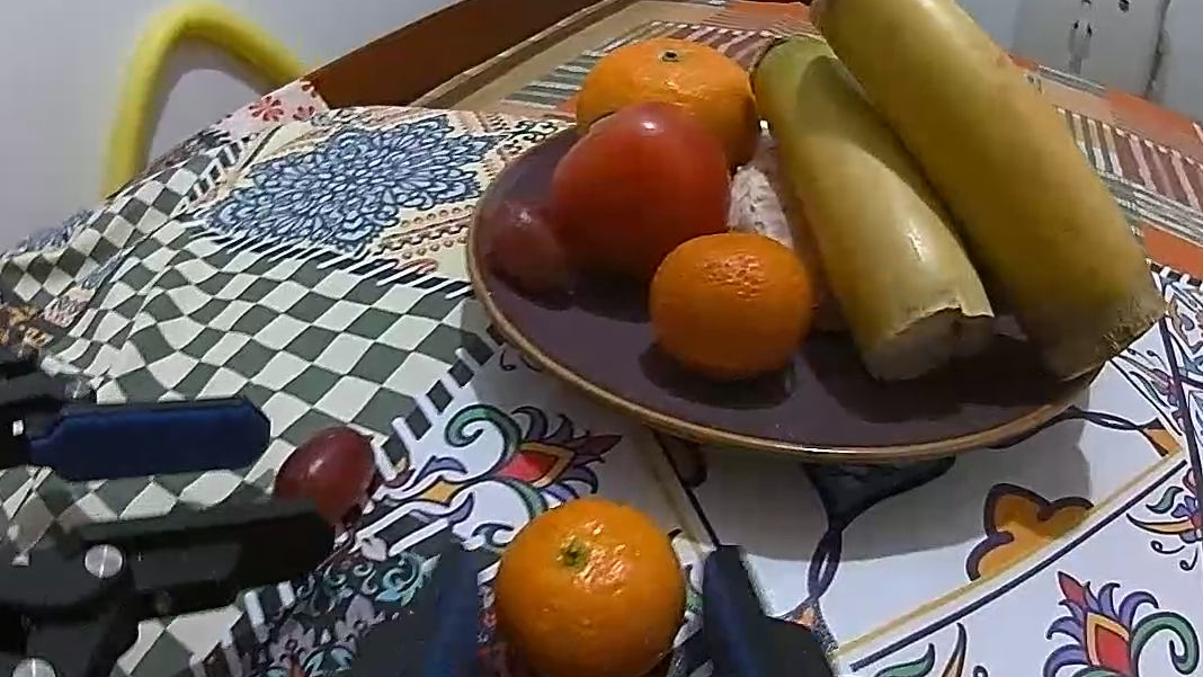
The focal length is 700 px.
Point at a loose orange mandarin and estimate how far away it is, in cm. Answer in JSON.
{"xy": [590, 593], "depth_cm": 10.7}
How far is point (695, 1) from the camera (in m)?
1.152
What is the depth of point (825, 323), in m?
0.170
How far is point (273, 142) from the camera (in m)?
0.361
